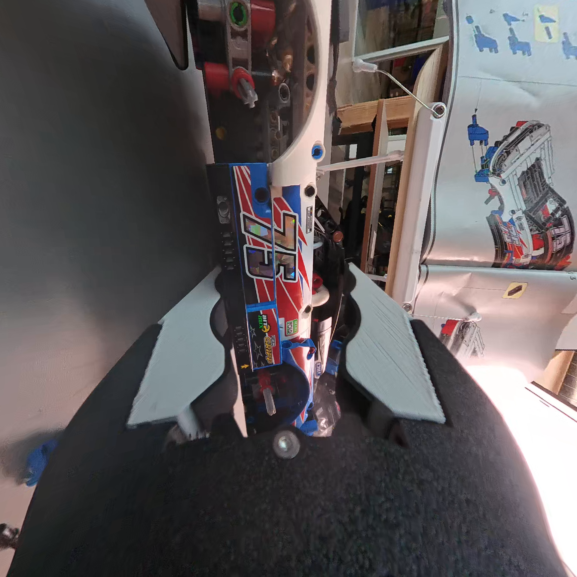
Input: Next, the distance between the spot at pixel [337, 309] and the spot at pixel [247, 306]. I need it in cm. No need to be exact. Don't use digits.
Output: Six centimetres.
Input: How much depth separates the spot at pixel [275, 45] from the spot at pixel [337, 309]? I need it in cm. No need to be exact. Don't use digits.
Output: Six centimetres.
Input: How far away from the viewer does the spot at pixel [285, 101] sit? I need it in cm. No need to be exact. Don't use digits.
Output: Ten centimetres.
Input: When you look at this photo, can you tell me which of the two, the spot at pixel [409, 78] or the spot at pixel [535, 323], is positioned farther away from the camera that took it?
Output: The spot at pixel [409, 78].
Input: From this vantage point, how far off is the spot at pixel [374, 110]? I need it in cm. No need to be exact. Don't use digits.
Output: Two hundred six centimetres.
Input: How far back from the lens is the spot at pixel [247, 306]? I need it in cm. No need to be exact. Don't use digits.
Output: Eleven centimetres.
